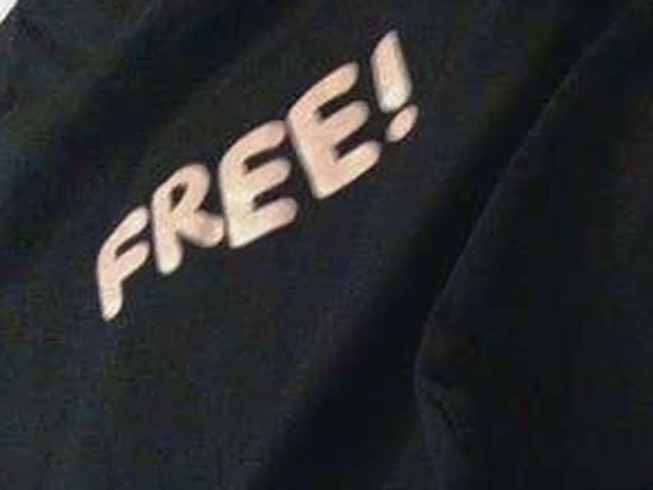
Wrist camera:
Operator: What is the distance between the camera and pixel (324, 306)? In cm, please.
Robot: The depth is 31.8 cm.
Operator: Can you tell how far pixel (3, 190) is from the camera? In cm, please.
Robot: Roughly 46.9 cm from the viewpoint.
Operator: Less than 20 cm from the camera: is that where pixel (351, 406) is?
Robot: No
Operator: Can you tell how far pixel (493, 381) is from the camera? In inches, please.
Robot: Pixel (493, 381) sits about 9.8 in away.
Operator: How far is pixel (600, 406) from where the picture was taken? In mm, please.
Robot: I'd estimate 246 mm.
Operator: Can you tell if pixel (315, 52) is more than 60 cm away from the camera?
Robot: No
